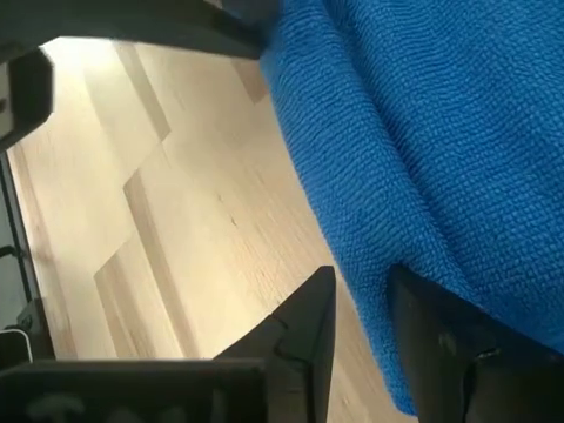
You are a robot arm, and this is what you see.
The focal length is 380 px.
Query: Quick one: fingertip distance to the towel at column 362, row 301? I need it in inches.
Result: about 0.3 inches
